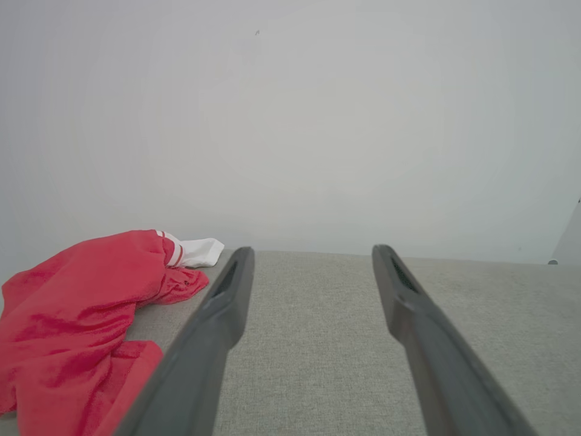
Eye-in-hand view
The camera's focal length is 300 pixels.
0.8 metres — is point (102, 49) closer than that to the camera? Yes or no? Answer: Yes.
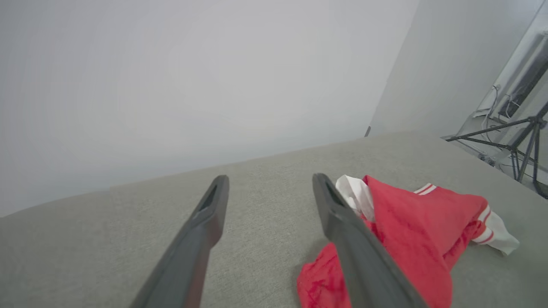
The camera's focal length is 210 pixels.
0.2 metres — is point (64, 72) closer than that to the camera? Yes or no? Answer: No.
